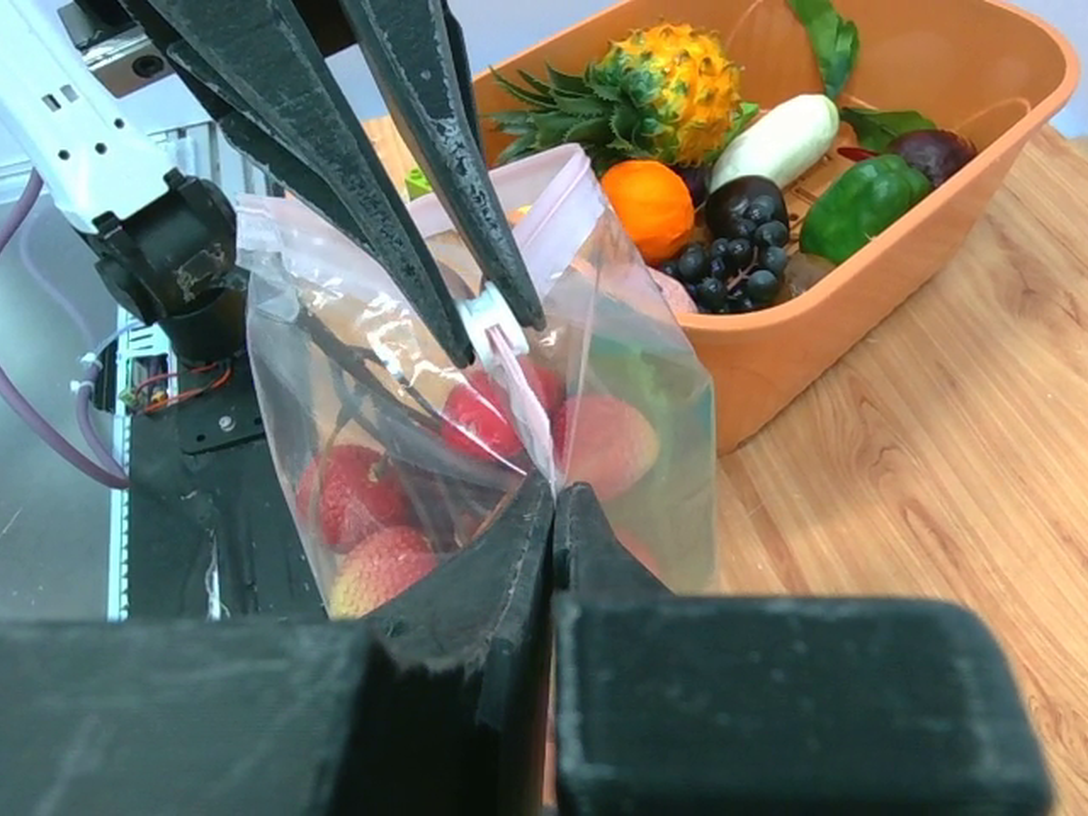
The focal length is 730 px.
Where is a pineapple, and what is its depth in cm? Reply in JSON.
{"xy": [651, 106], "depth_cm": 46.8}
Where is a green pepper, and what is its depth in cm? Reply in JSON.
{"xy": [883, 186], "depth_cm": 48.9}
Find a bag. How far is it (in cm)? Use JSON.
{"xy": [412, 437], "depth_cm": 15.7}
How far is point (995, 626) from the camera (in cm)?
42.4
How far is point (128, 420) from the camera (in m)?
0.529
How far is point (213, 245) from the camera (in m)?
0.465
